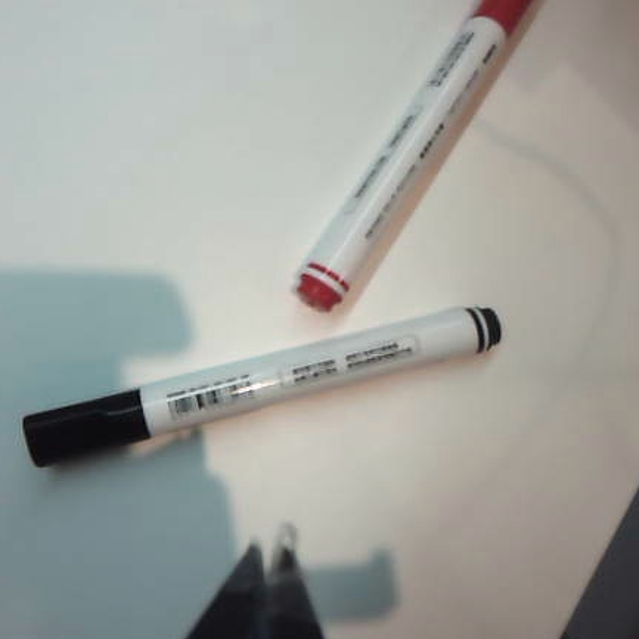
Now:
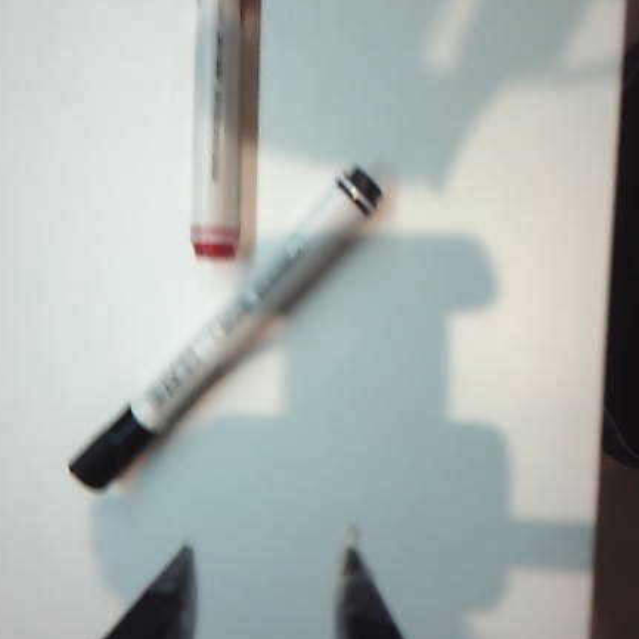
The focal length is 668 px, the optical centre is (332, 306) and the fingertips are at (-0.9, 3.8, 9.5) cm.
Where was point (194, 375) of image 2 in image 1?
[237, 401]
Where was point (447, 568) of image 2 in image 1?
out of view
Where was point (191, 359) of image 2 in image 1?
[241, 384]
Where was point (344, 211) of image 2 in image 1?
[466, 336]
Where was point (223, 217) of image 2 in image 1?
[352, 273]
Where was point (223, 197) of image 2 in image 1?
[363, 255]
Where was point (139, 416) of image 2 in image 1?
[147, 408]
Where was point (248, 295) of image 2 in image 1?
[338, 359]
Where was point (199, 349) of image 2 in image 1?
[258, 380]
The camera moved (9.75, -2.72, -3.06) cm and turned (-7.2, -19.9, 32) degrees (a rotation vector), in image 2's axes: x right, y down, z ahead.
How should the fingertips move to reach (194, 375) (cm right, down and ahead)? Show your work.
Same point in image 1: (237, 401)
Lens distortion: small
Corrected for the turn = (237, 401) rotated by (7.2, 19.9, -32) degrees = (502, 293)
Parallax in x = 502 - 194 = 308 px
Pixels from centre = 502 - 332 = 170 px
Depth = (focal length · move right - pixels from centre · move ahead) / parallax = (668 · 9.75 - 170 · (-3.06)) / 308 = (6513 - (-520.2)) / 308 = 7033.2 / 308 = 22.8 cm
Right of the camera = (x - centre x) · depth / focal length = (194 - 332) · 22.8 / 668 = -4.7 cm
Down from the camera = (y - centre y) · depth / focal length = (375 - 306) · 22.8 / 668 = 2.4 cm
Offset = (right, down, depth) - fingertips = (-4.7, 2.4, 22.8) - (-0.9, 3.8, 9.5) = (-3.8, -1.4, 13.3) cm
Between the fingers? no
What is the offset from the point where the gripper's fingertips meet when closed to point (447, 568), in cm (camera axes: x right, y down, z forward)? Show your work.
Same point in image 1: out of view, so can't triangulate
Estimated depth ≈ 22.5 cm
Right of the camera = (x - centre x) · depth / focal length = (447 - 332) · 22.5 / 668 = 3.9 cm
Down from the camera = (y - centre y) · depth / focal length = (568 - 306) · 22.5 / 668 = 8.8 cm
Offset = (right, down, depth) - fingertips = (3.9, 8.8, 22.5) - (-0.9, 3.8, 9.5) = (4.8, 5.0, 13.0) cm
Between the fingers? no
